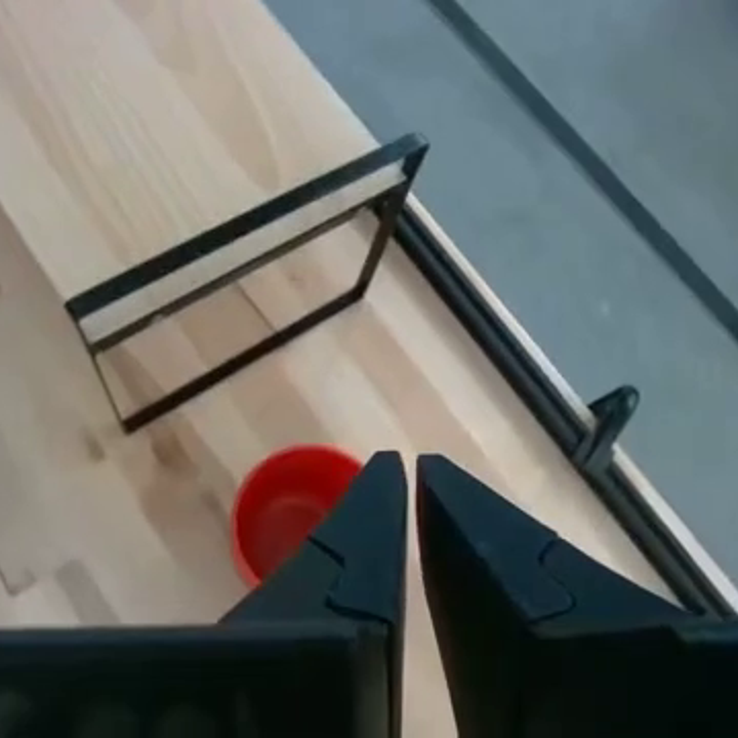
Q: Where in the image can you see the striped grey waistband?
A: There isn't a striped grey waistband in this view.
